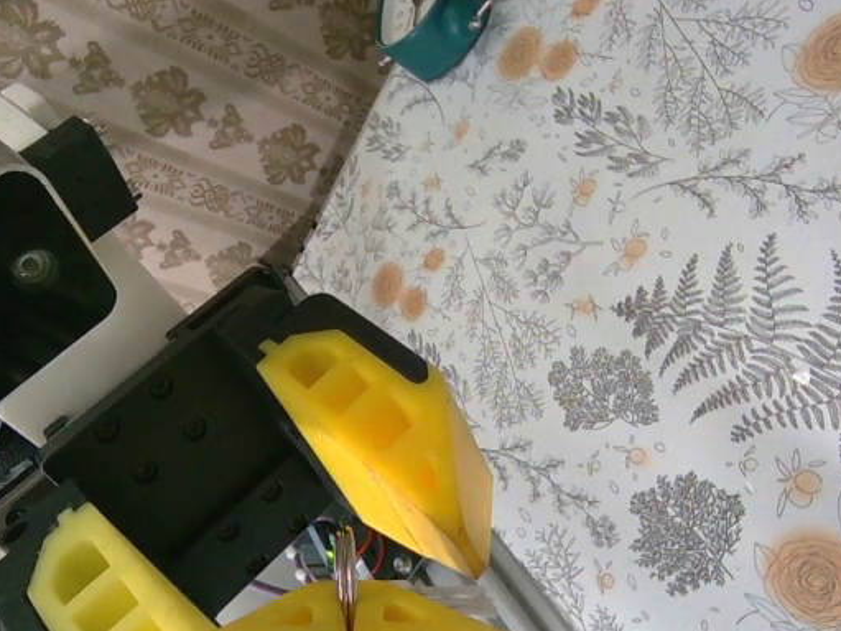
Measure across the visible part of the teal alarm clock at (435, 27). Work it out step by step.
True span ≈ 8.9 cm
Edge pixels: (377, 27), (484, 27)
Span in pixels = 484 - 377 = 107 px
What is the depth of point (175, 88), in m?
0.604
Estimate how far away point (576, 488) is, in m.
0.384
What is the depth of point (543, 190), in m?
0.439
